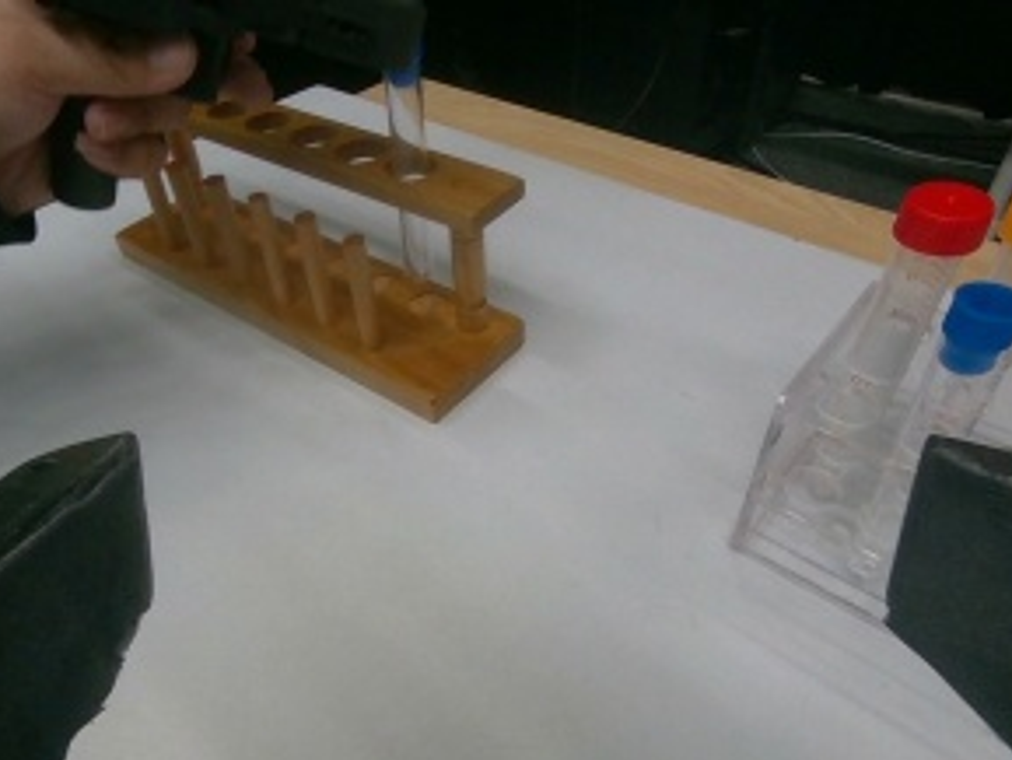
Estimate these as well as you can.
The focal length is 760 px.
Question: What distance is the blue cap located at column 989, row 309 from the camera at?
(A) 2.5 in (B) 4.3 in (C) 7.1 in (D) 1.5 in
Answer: C

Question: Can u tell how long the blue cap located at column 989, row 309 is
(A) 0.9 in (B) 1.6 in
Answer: A

